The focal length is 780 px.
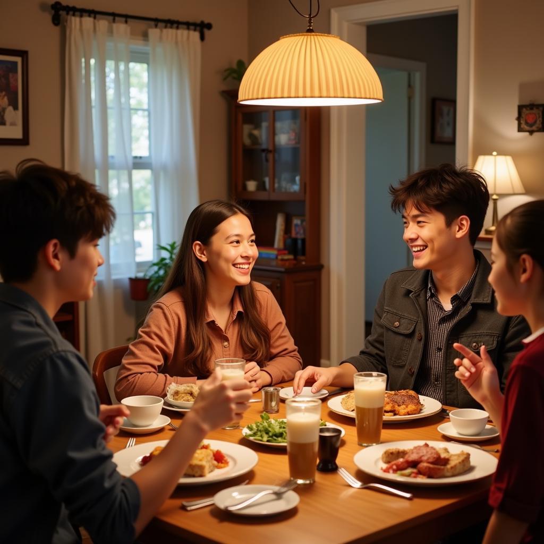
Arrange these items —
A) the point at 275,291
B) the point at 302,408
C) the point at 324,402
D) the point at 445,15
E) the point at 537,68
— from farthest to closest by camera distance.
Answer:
the point at 445,15 > the point at 275,291 > the point at 537,68 > the point at 324,402 > the point at 302,408

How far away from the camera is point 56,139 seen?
467 centimetres

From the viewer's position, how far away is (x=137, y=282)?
16.0 feet

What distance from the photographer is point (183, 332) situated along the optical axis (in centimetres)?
251

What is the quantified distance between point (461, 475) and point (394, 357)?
0.86 m

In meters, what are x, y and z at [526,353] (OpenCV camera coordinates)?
(0.47, 0.15, 1.44)

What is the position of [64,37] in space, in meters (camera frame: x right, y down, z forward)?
(-1.24, -1.40, 4.65)

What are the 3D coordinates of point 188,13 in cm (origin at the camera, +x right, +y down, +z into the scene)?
(-56, -175, 529)

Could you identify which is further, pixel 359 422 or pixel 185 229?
pixel 185 229

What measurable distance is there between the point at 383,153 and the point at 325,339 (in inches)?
82.2

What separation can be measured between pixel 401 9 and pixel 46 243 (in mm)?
3832

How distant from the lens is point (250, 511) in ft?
4.78

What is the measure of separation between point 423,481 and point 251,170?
413cm

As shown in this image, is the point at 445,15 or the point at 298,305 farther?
the point at 445,15

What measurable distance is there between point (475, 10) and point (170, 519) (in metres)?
3.67

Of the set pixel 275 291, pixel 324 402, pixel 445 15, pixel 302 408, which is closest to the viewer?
pixel 302 408

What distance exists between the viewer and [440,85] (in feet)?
21.8

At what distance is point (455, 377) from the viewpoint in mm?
2324

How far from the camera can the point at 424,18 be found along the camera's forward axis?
642 centimetres

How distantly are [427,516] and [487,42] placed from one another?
11.2 ft

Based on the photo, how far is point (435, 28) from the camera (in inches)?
257

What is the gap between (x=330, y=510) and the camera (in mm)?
1501
